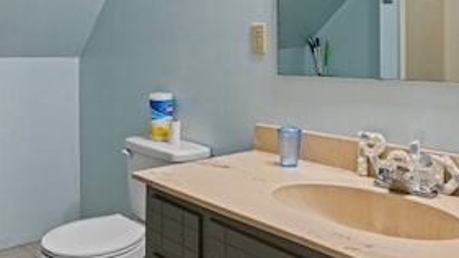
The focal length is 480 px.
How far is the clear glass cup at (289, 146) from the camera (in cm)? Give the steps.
Opposite edges: (289, 125), (289, 167)
Physical size ≈ 13.4 cm
Size in pixels = 167 − 125 = 42 px
Depth = focal length × physical size / size in pixels = 480 × 13.4 / 42 = 153.1 cm
